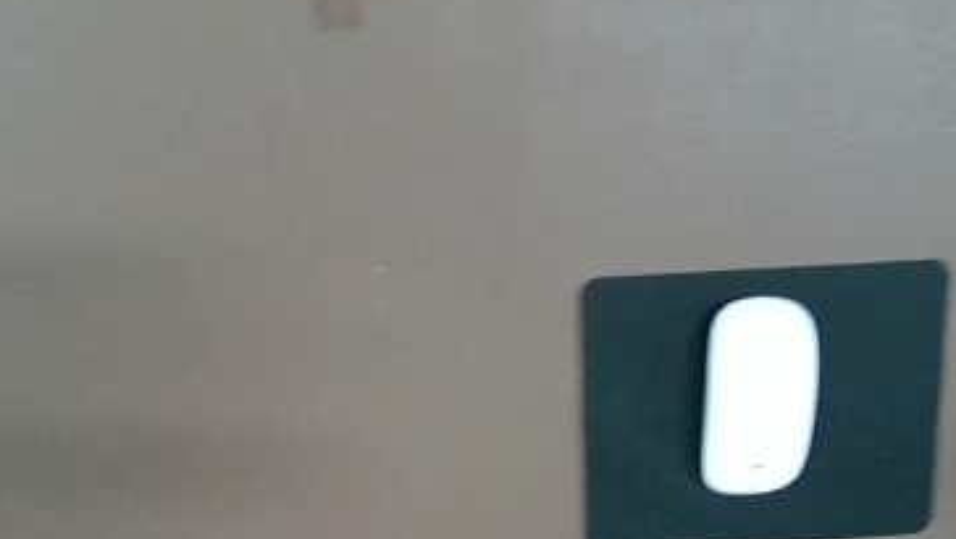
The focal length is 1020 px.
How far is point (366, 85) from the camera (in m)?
0.52
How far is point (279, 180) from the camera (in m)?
0.53
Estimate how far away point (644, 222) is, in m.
0.54
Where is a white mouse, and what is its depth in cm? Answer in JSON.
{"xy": [760, 345], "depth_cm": 55.2}
